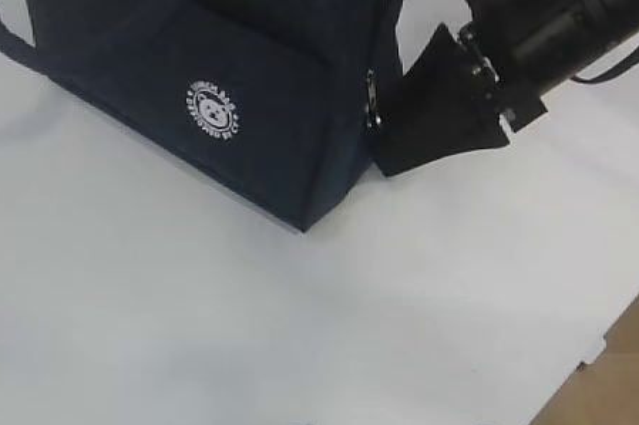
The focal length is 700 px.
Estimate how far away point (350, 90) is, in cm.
33.9
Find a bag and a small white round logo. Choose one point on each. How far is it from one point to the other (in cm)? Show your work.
Bag: pixel (242, 74), depth ≈ 32.7 cm
Small white round logo: pixel (211, 107), depth ≈ 35.9 cm
Difference across the image ≈ 2.3 cm
Depth difference = 35.9 - 32.7 = 3.2 cm
Total distance = √(difference across the image² + depth difference²) = √(2.3² + 3.2²) = 3.9 cm
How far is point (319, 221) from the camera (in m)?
0.443
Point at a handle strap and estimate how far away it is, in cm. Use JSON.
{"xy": [134, 31], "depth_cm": 34.0}
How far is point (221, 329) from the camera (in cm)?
40.3
